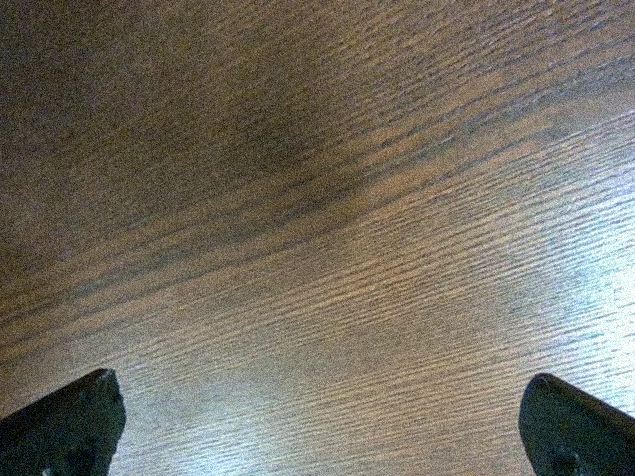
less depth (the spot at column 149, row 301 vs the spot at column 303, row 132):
the spot at column 303, row 132
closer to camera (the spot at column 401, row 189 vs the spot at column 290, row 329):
the spot at column 401, row 189
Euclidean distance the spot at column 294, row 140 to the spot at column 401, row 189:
4cm
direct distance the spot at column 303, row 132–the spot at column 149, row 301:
11cm
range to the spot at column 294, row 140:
16cm
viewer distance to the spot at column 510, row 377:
17cm
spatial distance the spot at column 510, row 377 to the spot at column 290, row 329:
9cm
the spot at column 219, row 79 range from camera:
16cm
